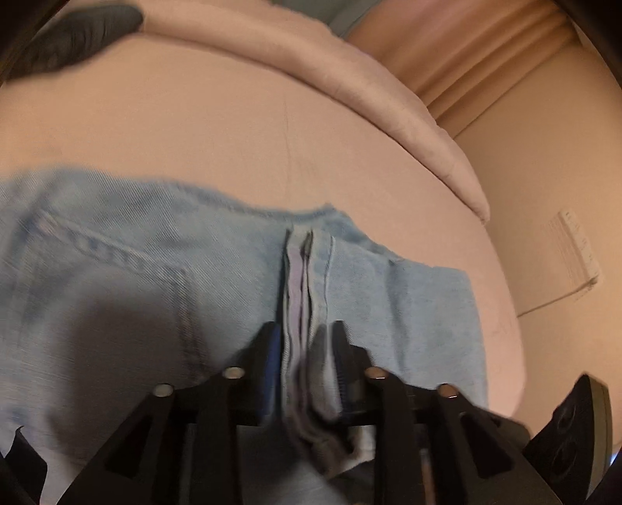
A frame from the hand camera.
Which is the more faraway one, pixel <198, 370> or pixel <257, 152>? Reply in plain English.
Of pixel <198, 370> and pixel <257, 152>, the more remote from the camera is pixel <257, 152>.
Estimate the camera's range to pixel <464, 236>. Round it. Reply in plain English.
From the lens, pixel <464, 236> is about 17 inches away.
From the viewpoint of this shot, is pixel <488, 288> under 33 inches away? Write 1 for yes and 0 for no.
1
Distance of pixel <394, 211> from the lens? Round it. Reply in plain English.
The distance from the camera to pixel <394, 211> comes out to 11 inches.
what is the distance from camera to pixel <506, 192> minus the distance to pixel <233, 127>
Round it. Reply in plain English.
The difference in camera distance, pixel <506, 192> minus pixel <233, 127>, is 21 inches.
